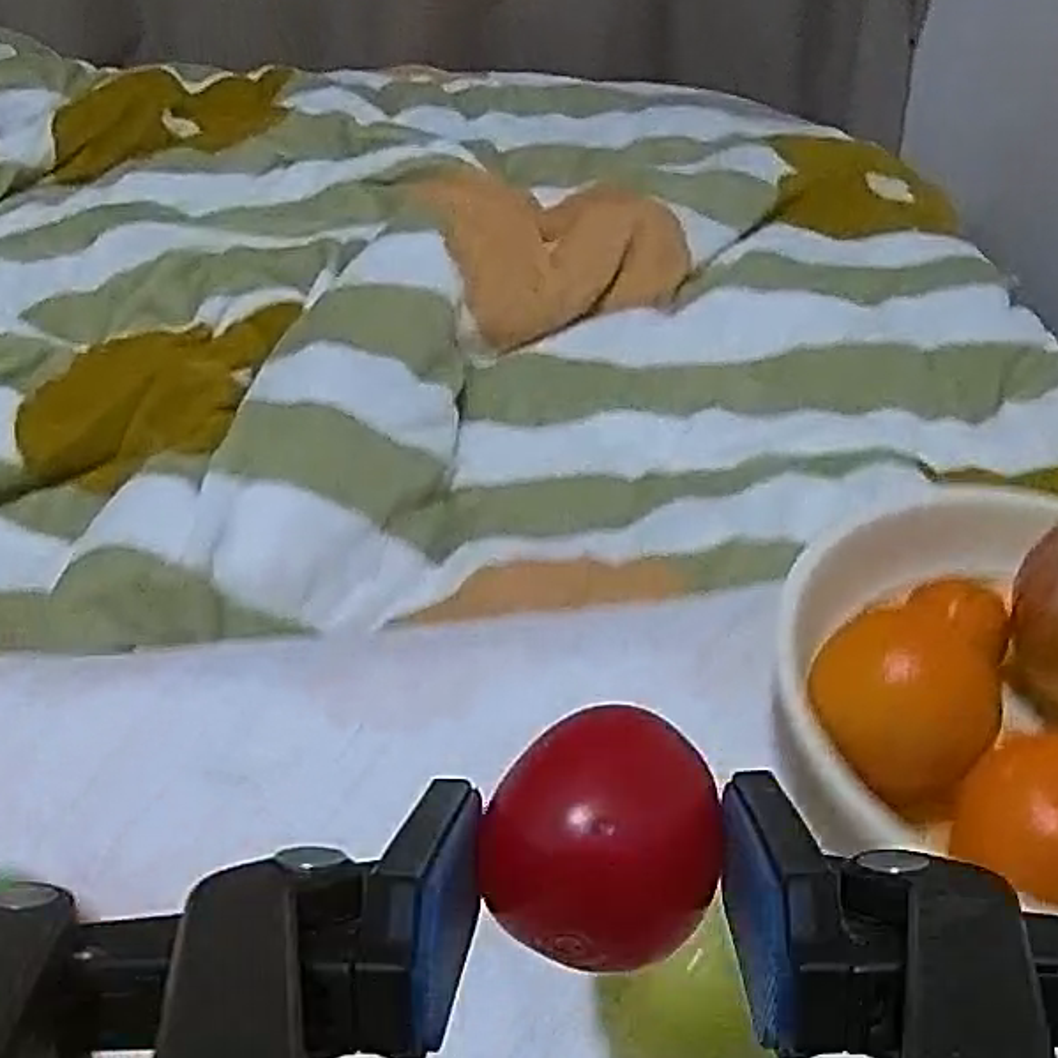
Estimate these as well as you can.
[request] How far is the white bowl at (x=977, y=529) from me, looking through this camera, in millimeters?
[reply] 463 mm
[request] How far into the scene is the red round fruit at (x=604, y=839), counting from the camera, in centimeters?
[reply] 14.1 cm
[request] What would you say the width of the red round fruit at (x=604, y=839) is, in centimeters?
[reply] 2.7 cm
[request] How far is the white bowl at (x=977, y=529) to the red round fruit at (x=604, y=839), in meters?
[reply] 0.350 m
